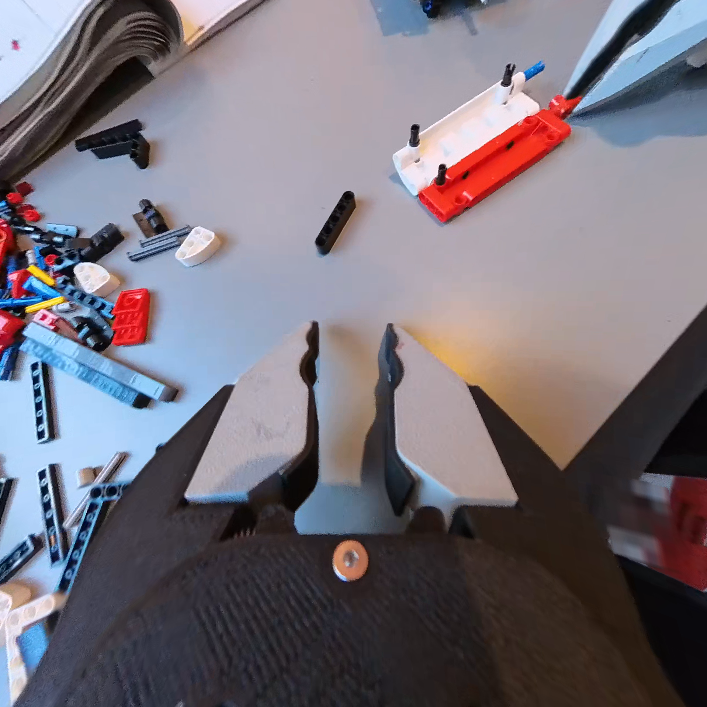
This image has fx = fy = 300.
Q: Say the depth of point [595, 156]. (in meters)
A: The range from the camera to point [595, 156] is 0.168 meters.
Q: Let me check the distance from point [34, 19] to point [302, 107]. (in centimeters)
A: The actual distance between point [34, 19] and point [302, 107] is close to 17.9 centimeters.
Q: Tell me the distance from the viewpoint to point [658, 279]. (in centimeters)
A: Along the camera's viewing axis, point [658, 279] is 14.7 centimeters out.
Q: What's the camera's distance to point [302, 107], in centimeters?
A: Point [302, 107] lies at roughly 20.1 centimeters from the camera.
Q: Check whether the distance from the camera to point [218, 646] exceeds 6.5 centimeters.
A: no
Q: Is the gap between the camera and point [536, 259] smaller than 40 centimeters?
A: yes
